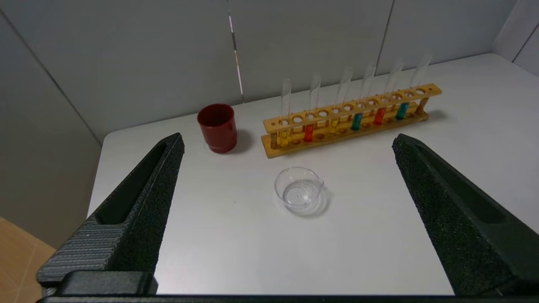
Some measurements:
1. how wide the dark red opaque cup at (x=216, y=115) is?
My estimate is 7.5 centimetres.
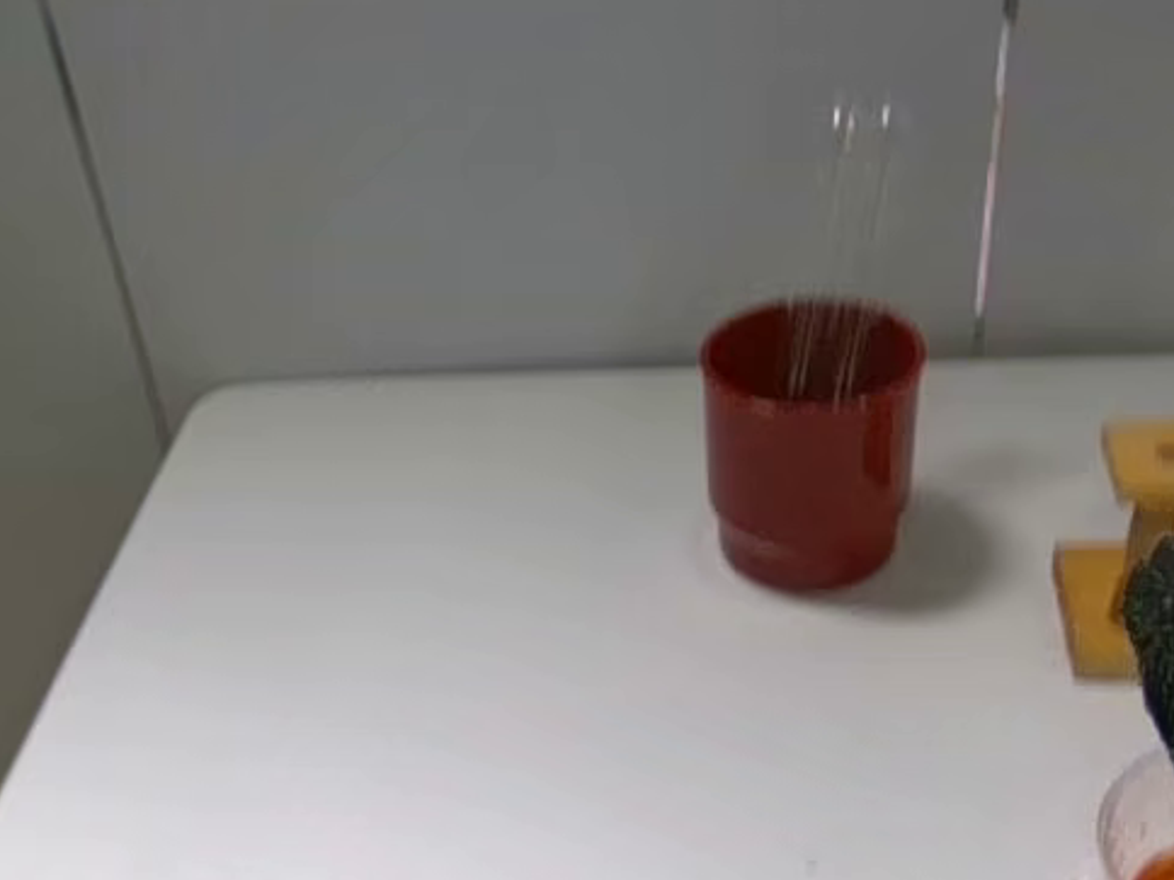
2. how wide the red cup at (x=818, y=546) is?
My estimate is 7.3 centimetres.
